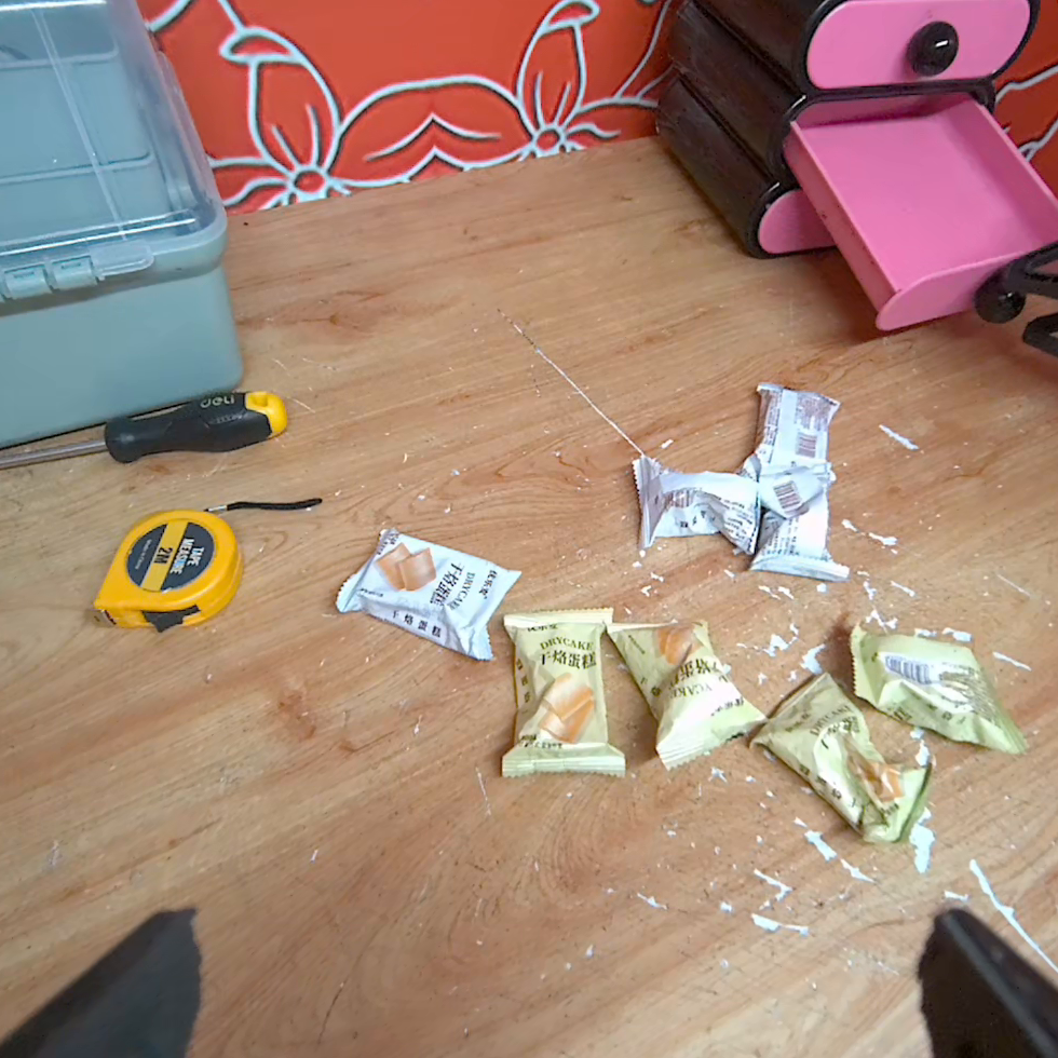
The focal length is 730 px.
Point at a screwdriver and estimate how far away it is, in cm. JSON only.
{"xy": [233, 420], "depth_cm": 41.8}
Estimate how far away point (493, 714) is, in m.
0.34
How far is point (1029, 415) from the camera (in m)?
0.49
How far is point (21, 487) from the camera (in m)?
0.41
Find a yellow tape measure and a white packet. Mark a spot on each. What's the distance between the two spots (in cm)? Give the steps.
Yellow tape measure: at (176, 572), depth ≈ 35.7 cm
White packet: at (421, 586), depth ≈ 36.7 cm
Difference in the image plane ≈ 11.9 cm
Depth difference = 36.7 - 35.7 = 1.0 cm
Distance = sqrt(difference in the image plane^2 + depth difference^2) = sqrt(11.9^2 + 1.0^2) = 11.9 cm
